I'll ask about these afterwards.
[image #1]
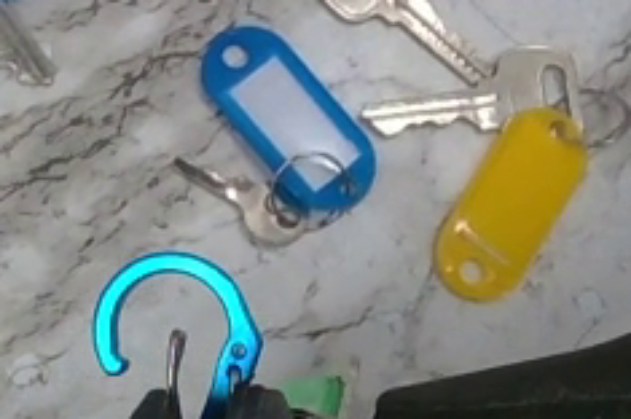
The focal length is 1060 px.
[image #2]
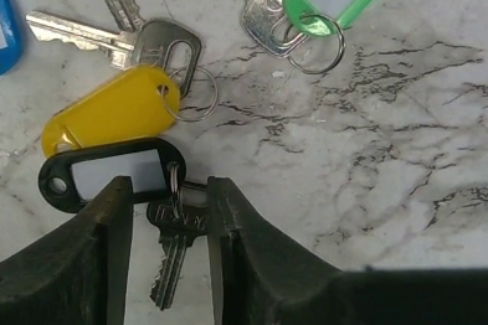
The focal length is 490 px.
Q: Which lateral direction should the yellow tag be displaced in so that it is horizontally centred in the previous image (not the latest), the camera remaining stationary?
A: left
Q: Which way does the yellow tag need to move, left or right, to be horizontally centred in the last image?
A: right
